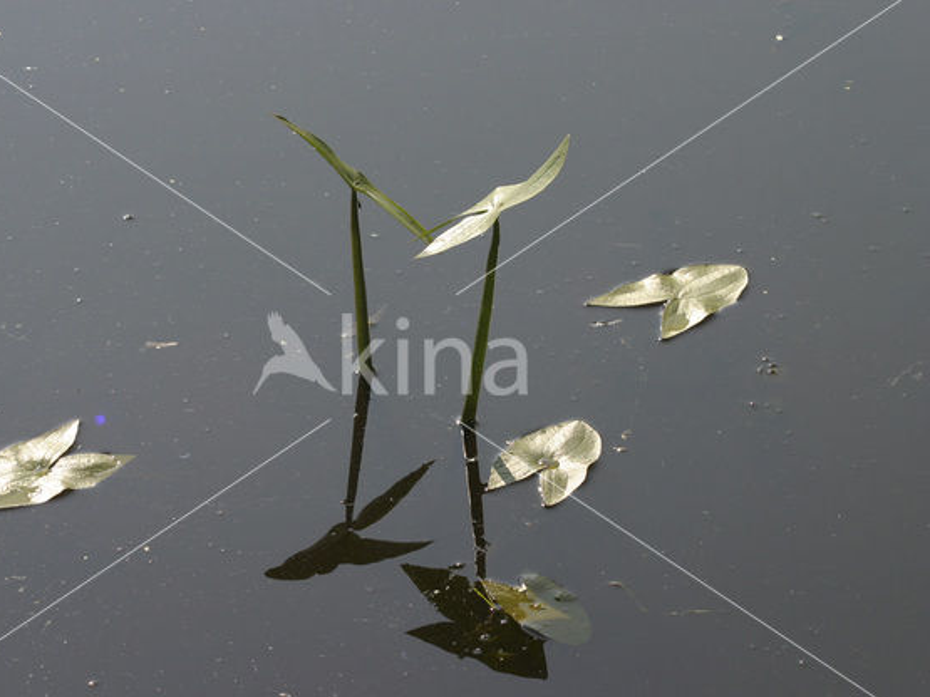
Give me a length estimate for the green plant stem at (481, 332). In the real world, the longest dimension of the green plant stem at (481, 332) is about 0.15 metres.
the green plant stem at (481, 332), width The span of the green plant stem at (481, 332) from edge to edge is 0.01 metres.
